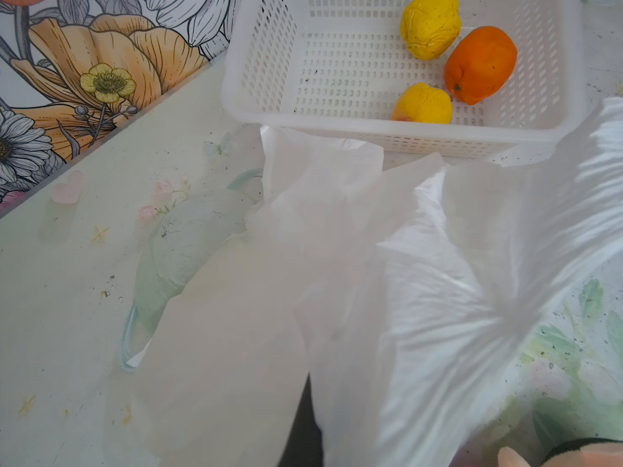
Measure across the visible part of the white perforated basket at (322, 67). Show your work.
True size ≈ 35.4 cm
Edges: (226, 64), (582, 64)
Apparent size = 582 - 226 = 356 px
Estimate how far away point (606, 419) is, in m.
0.274
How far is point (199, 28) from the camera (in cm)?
43.8
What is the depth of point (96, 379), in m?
0.342
